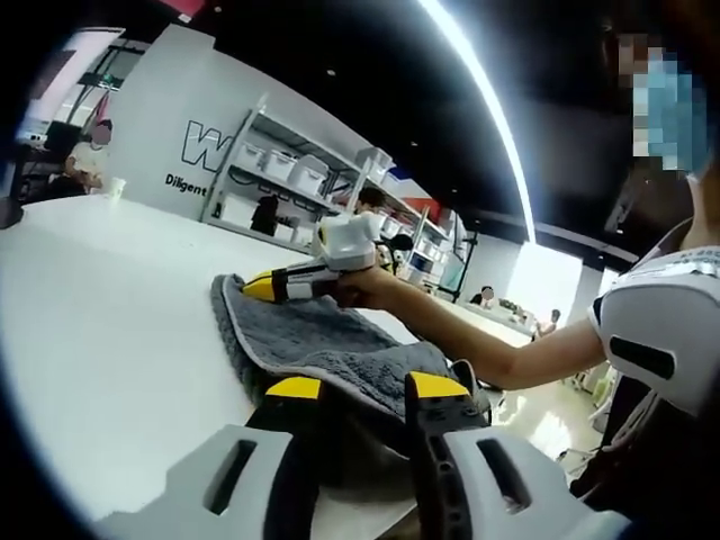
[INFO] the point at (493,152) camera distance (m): 2.70
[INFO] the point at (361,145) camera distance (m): 3.41
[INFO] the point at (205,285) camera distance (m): 0.29
